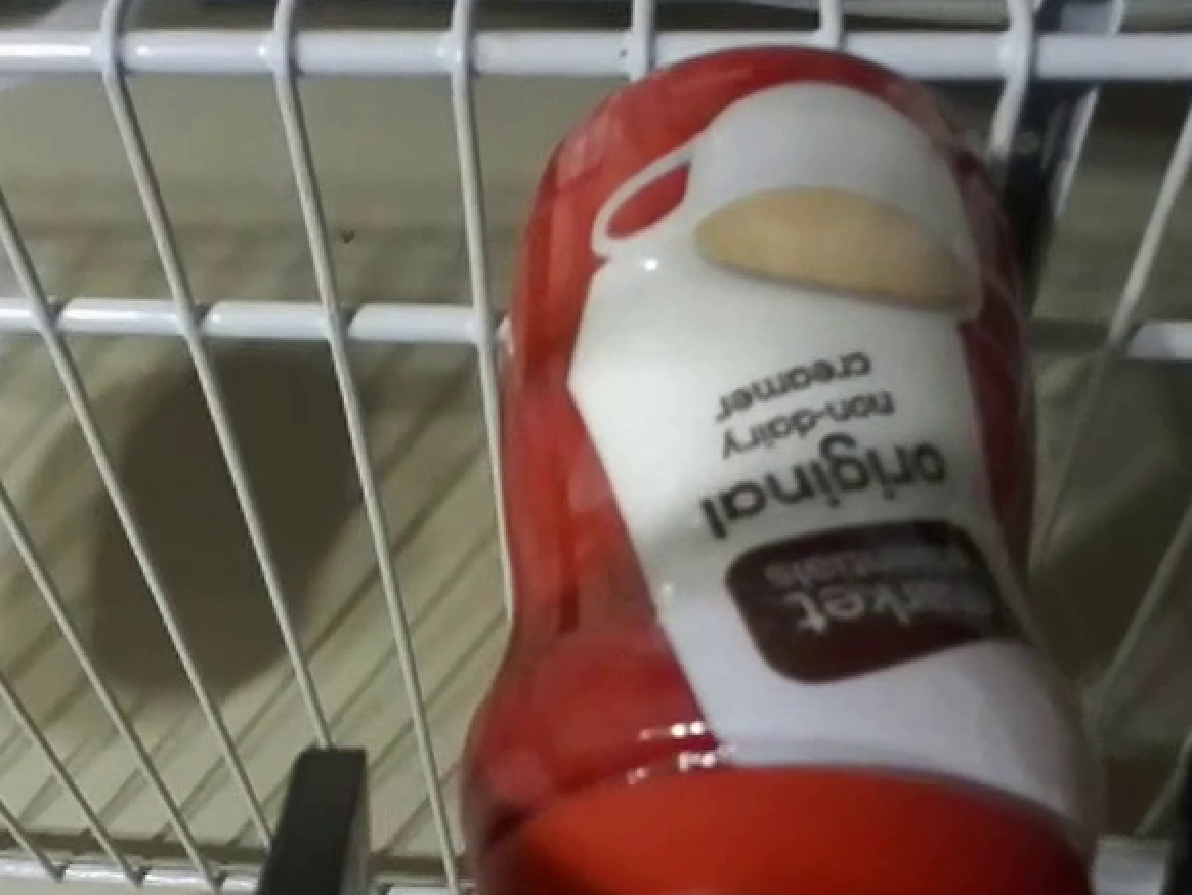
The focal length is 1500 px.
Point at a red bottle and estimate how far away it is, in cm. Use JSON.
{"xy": [783, 771], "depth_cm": 14.0}
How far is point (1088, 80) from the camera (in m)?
0.20
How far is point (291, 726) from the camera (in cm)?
37.5
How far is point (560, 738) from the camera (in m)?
0.15
